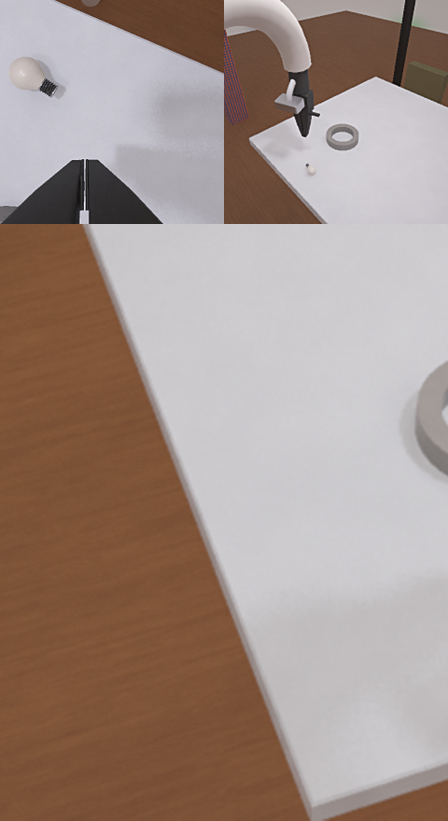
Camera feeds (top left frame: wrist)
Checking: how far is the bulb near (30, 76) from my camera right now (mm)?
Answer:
About 181 millimetres.
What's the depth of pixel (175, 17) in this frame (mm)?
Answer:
About 1136 millimetres.
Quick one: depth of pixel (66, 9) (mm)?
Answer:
About 201 millimetres.
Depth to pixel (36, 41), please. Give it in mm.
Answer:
About 202 millimetres.
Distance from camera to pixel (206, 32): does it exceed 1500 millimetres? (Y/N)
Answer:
N.
